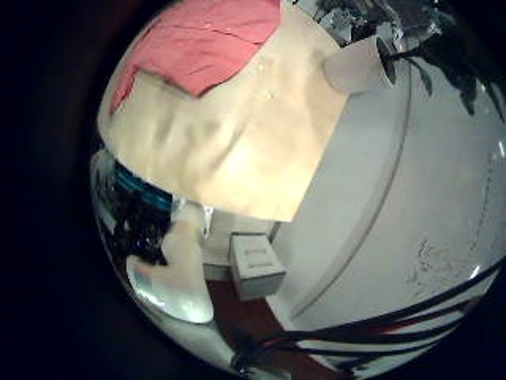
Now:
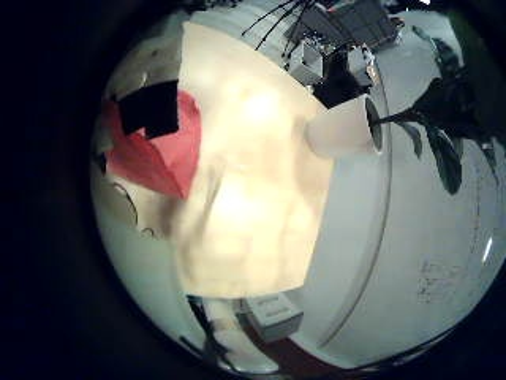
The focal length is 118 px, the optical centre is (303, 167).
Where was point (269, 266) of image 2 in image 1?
[261, 175]
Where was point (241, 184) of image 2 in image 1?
[256, 79]
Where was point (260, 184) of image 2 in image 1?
[272, 85]
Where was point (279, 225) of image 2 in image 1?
[281, 131]
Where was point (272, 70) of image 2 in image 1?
[301, 16]
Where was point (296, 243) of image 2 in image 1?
[294, 160]
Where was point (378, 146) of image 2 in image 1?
[391, 81]
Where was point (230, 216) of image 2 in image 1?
[238, 102]
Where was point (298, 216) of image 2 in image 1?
[301, 131]
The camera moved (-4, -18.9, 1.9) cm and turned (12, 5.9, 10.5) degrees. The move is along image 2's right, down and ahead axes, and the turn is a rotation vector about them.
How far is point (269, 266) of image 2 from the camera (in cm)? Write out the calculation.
Match in image 1: (261, 175)
Lens distortion: too large to triangulate
Estimated depth ≈ 28.9 cm
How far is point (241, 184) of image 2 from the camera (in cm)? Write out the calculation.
Match in image 1: (256, 79)
Lens distortion: too large to triangulate
Estimated depth ≈ 26.3 cm
